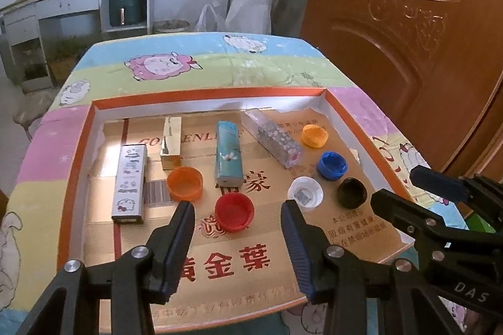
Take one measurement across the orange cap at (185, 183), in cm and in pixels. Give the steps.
Actual size ≈ 3.0 cm
Endpoints: (167, 183), (202, 183)
Size in pixels = 202 - 167 = 35 px
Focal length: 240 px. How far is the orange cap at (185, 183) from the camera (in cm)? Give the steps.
Distance = focal length * actual size / size in pixels = 240 * 3.0 / 35 = 20.6 cm
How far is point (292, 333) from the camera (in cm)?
12.5
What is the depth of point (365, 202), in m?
0.213
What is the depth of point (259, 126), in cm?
24.6
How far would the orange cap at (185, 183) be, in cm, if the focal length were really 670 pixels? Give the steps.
Distance = focal length * actual size / size in pixels = 670 * 3.0 / 35 = 57.4 cm
